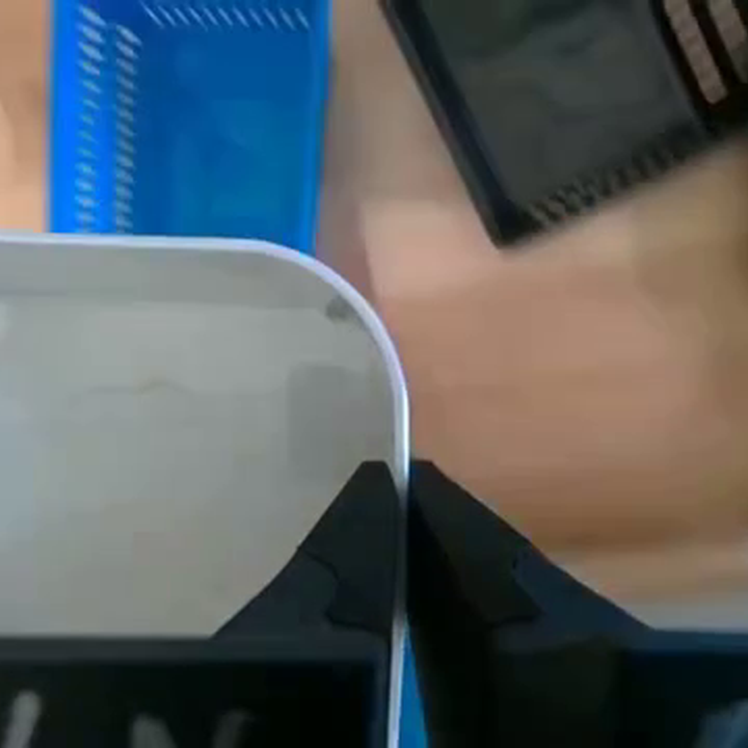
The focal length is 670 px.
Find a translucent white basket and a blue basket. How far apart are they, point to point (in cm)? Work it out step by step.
Translucent white basket: at (21, 435), depth ≈ 15.6 cm
Blue basket: at (192, 75), depth ≈ 31.7 cm
Difference across the image ≈ 15.5 cm
Depth difference = 31.7 − 15.6 = 16.1 cm
Total distance = √(difference across the image² + depth difference²) = √(15.5² + 16.1²) = 22.3 cm
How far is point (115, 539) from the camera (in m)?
0.156
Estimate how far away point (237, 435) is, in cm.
14.9
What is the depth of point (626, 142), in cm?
28.4
